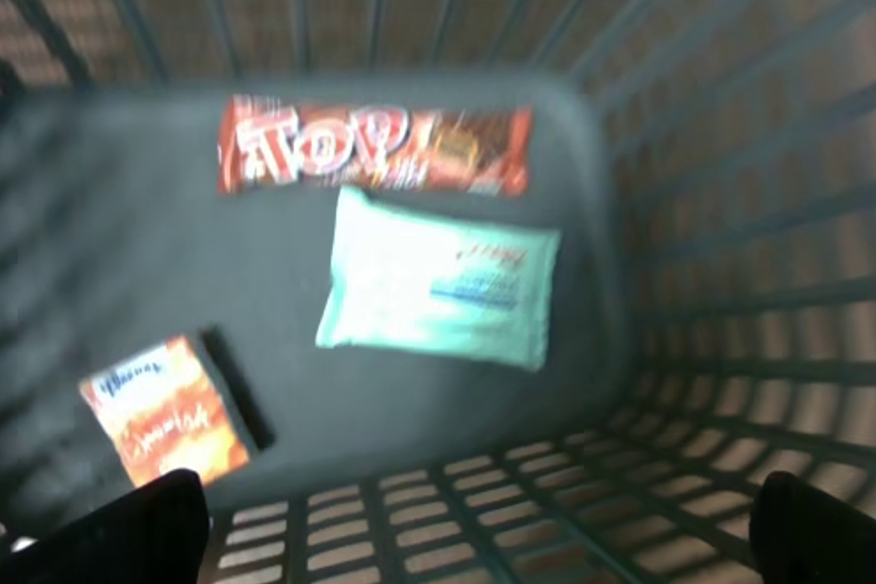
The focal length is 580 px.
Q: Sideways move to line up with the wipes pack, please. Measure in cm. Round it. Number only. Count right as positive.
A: -2
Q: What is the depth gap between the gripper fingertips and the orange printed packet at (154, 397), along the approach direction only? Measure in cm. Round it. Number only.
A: 15
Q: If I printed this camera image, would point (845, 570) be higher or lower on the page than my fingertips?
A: lower
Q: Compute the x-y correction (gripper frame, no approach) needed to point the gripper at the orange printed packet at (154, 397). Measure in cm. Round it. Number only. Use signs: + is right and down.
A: (-15, 9)
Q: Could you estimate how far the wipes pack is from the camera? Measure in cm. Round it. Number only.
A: 32
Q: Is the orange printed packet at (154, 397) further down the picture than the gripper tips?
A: no
